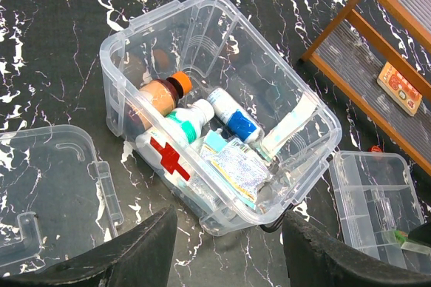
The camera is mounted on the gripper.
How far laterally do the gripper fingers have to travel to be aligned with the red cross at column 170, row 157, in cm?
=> Left by 6.0 cm
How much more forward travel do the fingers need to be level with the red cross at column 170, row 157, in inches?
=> About 4.8 in
